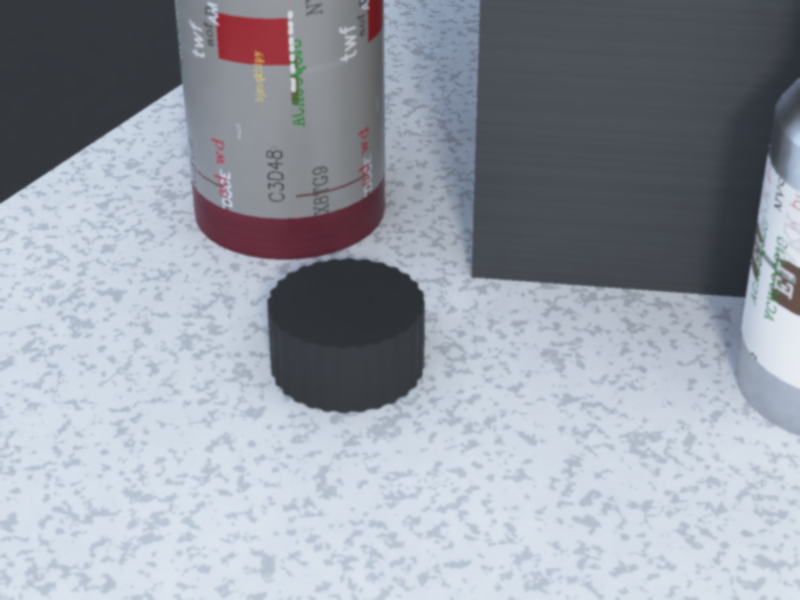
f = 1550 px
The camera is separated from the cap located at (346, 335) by 40.4 cm.
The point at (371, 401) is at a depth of 41.1 cm.
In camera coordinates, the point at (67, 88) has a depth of 220.8 cm.
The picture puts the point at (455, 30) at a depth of 60.7 cm.
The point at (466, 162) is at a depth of 52.2 cm.
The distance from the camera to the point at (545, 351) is 43.4 cm.
